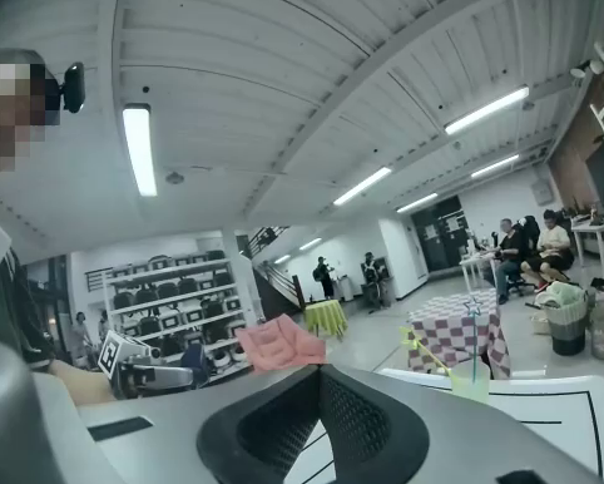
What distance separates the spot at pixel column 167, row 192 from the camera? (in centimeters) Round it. 259
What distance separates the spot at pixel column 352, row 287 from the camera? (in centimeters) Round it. 519
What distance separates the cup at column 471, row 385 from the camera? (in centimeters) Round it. 20
